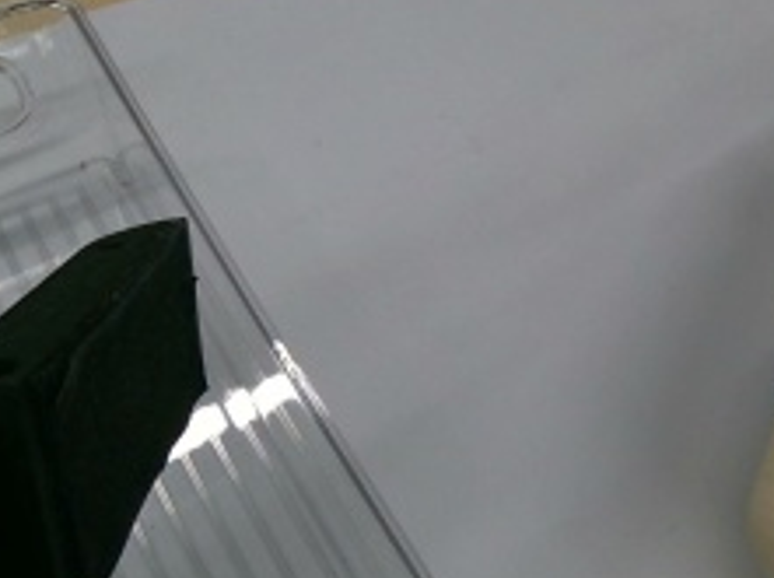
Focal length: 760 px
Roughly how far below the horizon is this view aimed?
60°
